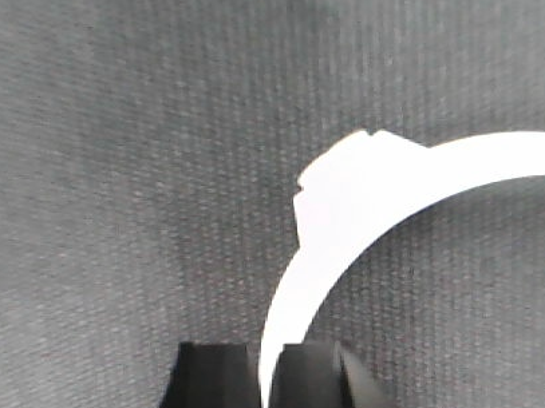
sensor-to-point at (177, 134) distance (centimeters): 15
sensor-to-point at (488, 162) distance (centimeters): 14
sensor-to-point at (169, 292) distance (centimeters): 16
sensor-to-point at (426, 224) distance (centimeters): 15
